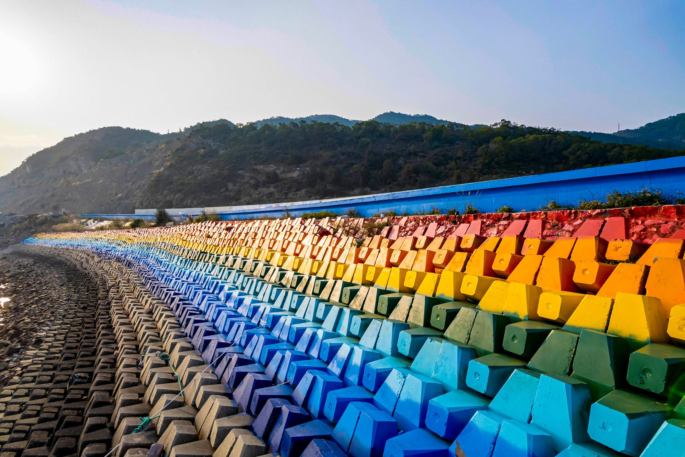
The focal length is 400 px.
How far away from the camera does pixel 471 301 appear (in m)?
3.53

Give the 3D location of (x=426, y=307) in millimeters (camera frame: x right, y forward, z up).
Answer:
(753, 3561, -712)

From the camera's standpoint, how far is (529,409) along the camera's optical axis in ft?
7.23

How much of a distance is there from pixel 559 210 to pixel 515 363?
3114mm

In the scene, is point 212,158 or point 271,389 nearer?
point 271,389

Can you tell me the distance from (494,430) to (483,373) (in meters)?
0.43

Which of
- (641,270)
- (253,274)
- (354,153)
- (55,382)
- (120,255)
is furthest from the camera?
(354,153)

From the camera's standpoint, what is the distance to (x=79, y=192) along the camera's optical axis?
6169cm

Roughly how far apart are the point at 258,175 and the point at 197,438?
39.4 metres

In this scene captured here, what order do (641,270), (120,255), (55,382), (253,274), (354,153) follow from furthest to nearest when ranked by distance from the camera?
(354,153), (120,255), (253,274), (55,382), (641,270)

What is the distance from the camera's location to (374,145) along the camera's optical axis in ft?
140

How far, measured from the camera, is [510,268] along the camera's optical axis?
363cm

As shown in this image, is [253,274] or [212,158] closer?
[253,274]

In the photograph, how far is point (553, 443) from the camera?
80.4 inches

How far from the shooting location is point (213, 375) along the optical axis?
4.12m

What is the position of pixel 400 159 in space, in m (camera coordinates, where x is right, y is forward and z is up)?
(5.47, 37.34, 6.46)

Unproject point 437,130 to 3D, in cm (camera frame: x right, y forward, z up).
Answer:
(949, 3966, 984)

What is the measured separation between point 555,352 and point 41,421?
504 centimetres

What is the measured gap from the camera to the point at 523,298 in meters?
2.88

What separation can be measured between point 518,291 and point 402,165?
33749mm

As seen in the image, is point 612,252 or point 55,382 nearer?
point 612,252

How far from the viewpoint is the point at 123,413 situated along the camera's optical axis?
384 centimetres

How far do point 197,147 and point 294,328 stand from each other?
5249 centimetres
